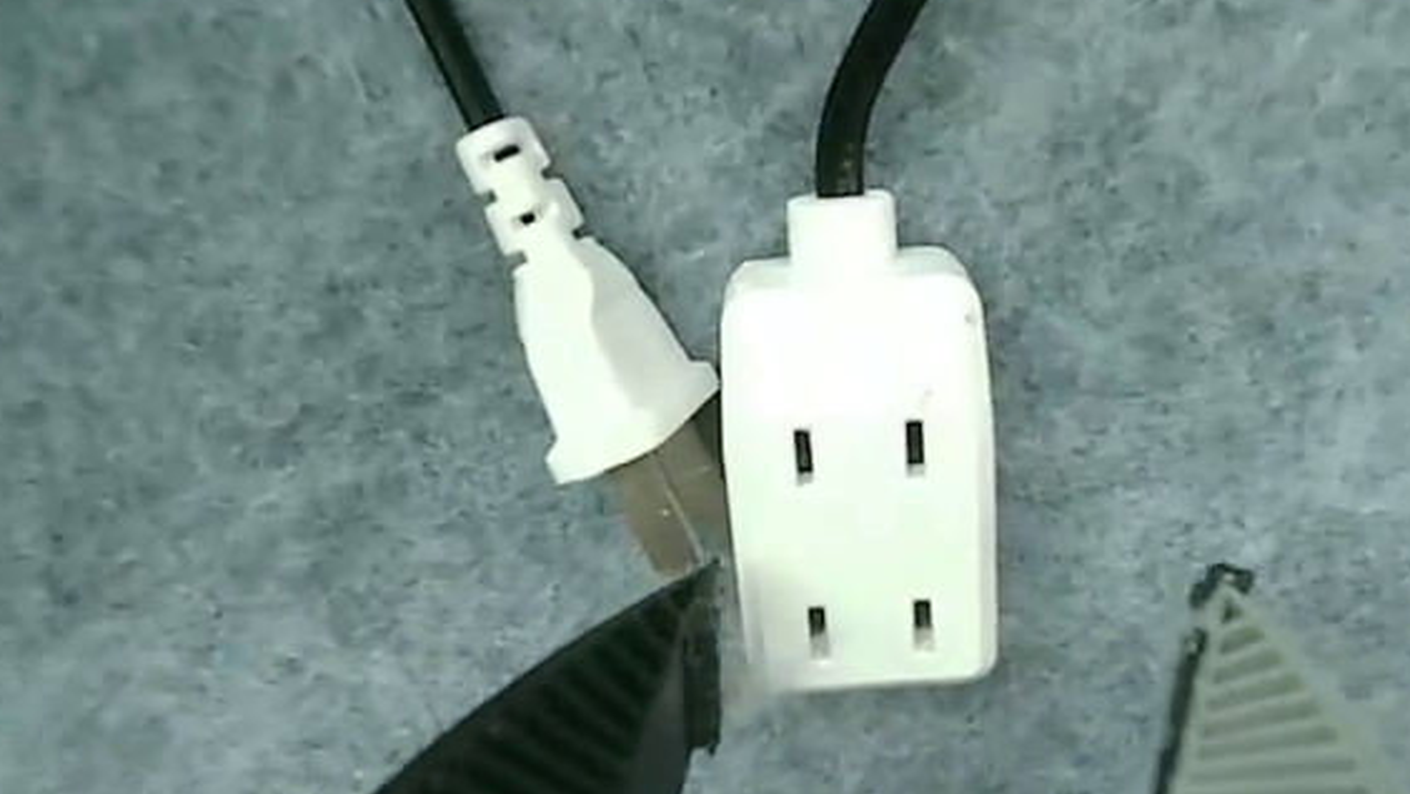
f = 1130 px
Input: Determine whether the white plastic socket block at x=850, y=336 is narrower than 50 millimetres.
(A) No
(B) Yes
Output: (B) Yes
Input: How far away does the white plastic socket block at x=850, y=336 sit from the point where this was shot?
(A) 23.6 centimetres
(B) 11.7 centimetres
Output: (B) 11.7 centimetres
